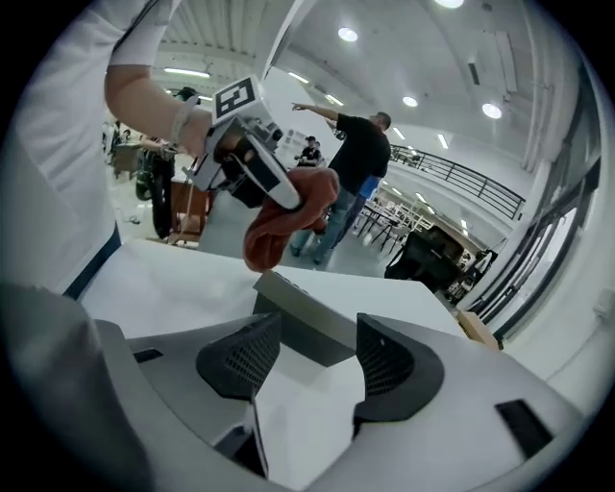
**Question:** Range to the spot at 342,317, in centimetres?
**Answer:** From where the picture was taken, the spot at 342,317 is about 15.1 centimetres away.

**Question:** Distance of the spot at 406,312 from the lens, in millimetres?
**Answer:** The spot at 406,312 sits 403 millimetres from the camera.

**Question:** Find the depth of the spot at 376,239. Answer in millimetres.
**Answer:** In this image, the depth of the spot at 376,239 is roughly 3903 millimetres.

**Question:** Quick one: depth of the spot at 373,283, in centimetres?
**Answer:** In this image, the depth of the spot at 373,283 is roughly 45.5 centimetres.

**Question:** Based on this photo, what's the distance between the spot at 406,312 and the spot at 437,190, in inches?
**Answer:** The Euclidean distance from the spot at 406,312 to the spot at 437,190 measures 221.4 inches.

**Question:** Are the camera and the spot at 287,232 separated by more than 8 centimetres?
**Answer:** Yes.

